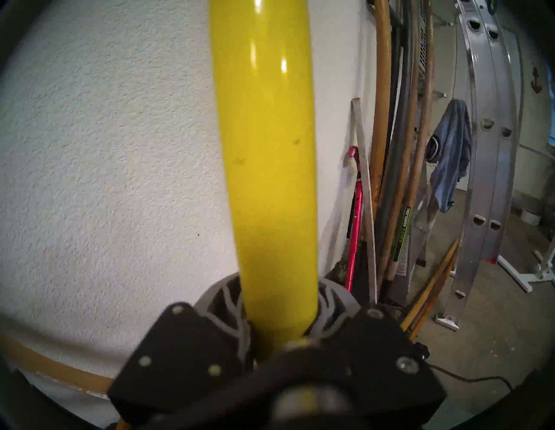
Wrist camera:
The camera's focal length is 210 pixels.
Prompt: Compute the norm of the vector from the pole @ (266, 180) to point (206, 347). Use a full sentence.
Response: Between the pole @ (266, 180) and point (206, 347), the distance is 5.7 cm.

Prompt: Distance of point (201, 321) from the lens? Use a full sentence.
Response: In this image, the depth of point (201, 321) is roughly 7.4 cm.

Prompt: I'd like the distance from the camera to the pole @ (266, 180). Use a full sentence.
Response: The camera sees the pole @ (266, 180) at a depth of 6.6 cm.

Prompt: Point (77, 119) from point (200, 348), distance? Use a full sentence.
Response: Measured point to point, point (77, 119) and point (200, 348) are 21.4 cm apart.

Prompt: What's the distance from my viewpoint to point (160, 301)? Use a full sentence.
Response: In this image, the depth of point (160, 301) is roughly 27.0 cm.

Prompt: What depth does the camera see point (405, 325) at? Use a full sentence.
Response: From where the picture was taken, point (405, 325) is about 72.1 cm away.

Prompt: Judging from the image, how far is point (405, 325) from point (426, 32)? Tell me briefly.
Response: Straight-line distance, point (405, 325) to point (426, 32): 107.7 cm.

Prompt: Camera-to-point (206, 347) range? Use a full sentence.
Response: Looking through the camera, point (206, 347) is about 6.2 cm away.

